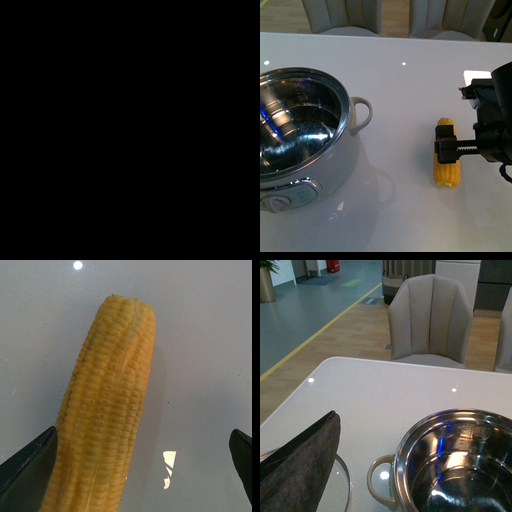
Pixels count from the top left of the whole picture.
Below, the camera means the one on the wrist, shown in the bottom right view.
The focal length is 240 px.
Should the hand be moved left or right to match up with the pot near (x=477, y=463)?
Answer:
Confirmed: right.
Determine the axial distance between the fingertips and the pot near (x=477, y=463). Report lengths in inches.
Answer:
Around 8.0 in forward.
